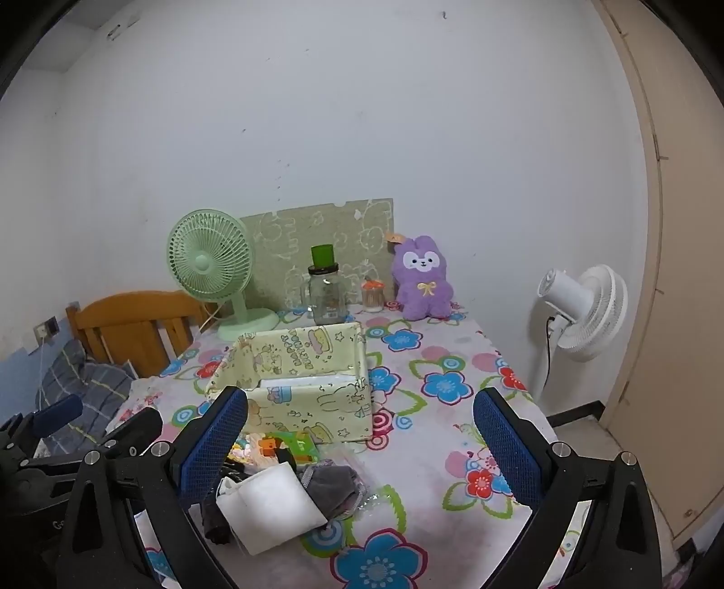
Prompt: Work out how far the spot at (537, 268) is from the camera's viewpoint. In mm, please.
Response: 739 mm

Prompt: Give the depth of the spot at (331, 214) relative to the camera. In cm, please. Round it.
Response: 70 cm

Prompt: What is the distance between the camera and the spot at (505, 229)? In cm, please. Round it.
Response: 70 cm

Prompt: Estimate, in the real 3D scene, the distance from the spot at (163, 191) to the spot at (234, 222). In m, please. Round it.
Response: 0.43 m

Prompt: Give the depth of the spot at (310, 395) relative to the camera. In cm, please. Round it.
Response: 29 cm

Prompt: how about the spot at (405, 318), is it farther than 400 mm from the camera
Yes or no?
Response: yes

